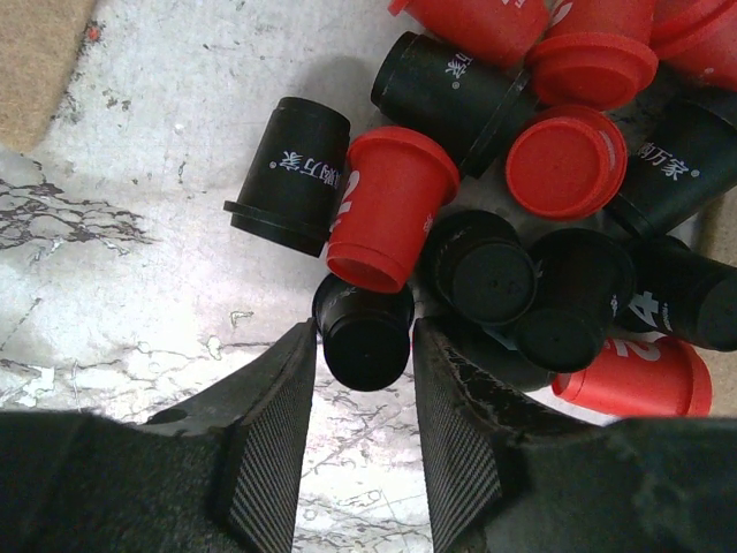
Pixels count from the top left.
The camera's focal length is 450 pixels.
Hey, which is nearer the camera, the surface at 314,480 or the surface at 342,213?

surface at 342,213

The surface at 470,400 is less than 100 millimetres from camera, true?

yes

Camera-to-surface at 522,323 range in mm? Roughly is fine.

134

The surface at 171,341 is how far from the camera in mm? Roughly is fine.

173

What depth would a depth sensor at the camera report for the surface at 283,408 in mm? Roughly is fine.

91

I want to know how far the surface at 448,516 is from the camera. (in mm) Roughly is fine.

84

